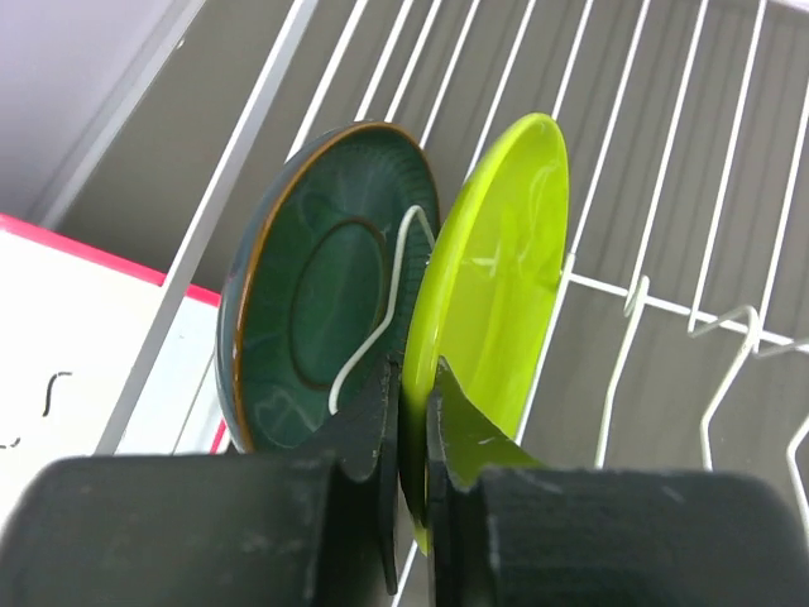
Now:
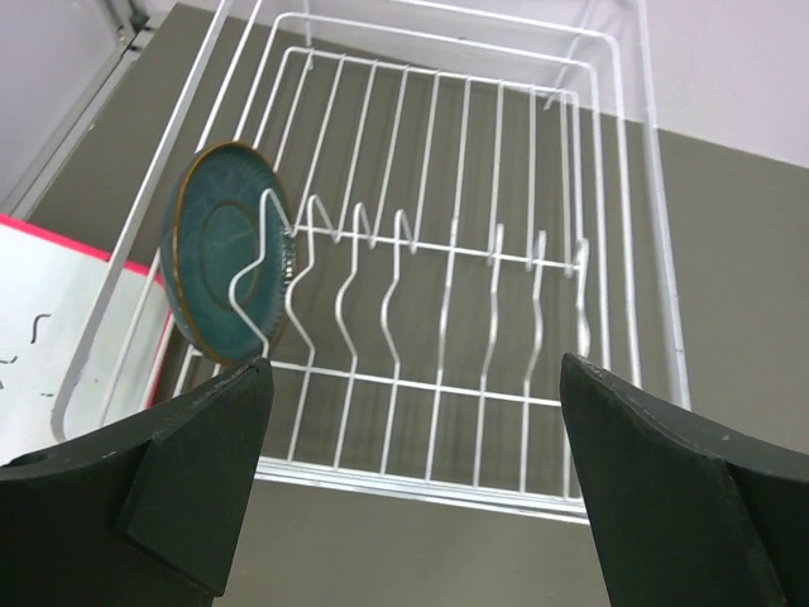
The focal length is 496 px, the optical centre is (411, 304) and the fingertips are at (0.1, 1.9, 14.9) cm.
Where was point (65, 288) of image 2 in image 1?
[98, 329]
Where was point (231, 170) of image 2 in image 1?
[366, 168]
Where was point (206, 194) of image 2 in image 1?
[322, 204]
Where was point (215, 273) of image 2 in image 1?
[314, 339]
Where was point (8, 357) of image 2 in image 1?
[8, 440]
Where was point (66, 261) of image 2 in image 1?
[105, 286]
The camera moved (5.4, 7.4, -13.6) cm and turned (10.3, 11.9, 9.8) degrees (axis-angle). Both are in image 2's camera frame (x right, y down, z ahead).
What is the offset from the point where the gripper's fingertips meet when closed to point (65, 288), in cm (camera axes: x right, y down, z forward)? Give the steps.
In image 1: (98, 329)
Lens distortion: small
Corrected for the turn = (98, 329) rotated by (-10.3, -11.9, -9.8) degrees = (-68, 509)
Parallax in y = 509 - 288 = 221 px
Pixels from centre = 509 - 304 = 205 px
Depth = (focal length * move down - pixels from centre * move ahead) / parallax = (496 * 7.4 - 205 * (-13.6)) / 221 = (3670.4 - (-2788)) / 221 = 6458.4 / 221 = 29.2 cm
Right of the camera ~ -20.7 cm
Down from the camera ~ -0.9 cm
From the fingertips = (right, down, depth) - fingertips = (-20.7, -0.9, 29.2) - (0.1, 1.9, 14.9) = (-20.8, -2.8, 14.3) cm
Between the fingers? no
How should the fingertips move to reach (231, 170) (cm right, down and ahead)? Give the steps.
In image 1: (366, 168)
Lens distortion: small
Corrected for the turn = (366, 168) rotated by (-10.3, -11.9, -9.8) degrees = (246, 275)
Parallax in y = 275 - 170 = 105 px
Pixels from centre = 275 - 304 = -29 px
Depth = (focal length * move down - pixels from centre * move ahead) / parallax = (496 * 7.4 - (-29) * (-13.6)) / 105 = (3670.4 - 394.4) / 105 = 3276 / 105 = 31.2 cm
Right of the camera = (x - centre x) * depth / focal length = (231 - 411) * 31.2 / 496 = -11.3 cm
Down from the camera = (y - centre y) * depth / focal length = (170 - 304) * 31.2 / 496 = -8.4 cm
From the fingertips = (right, down, depth) - fingertips = (-11.3, -8.4, 31.2) - (0.1, 1.9, 14.9) = (-11.4, -10.3, 16.3) cm
Between the fingers? no
